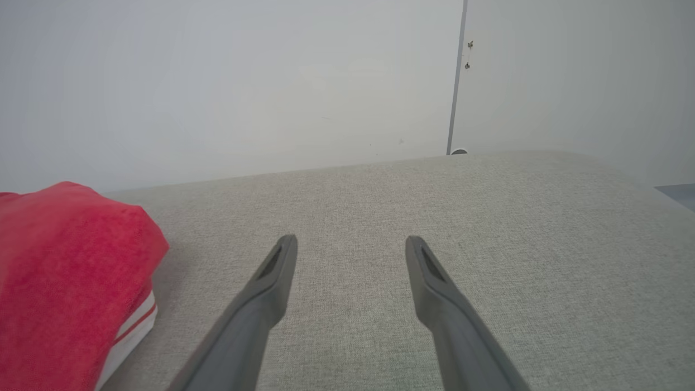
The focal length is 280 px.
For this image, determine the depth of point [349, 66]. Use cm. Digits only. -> 49.6
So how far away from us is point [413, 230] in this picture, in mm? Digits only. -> 244
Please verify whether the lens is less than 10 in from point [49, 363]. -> Yes.
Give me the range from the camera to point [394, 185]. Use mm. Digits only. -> 317
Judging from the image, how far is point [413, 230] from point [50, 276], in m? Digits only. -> 0.241
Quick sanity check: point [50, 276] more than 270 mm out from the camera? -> No.
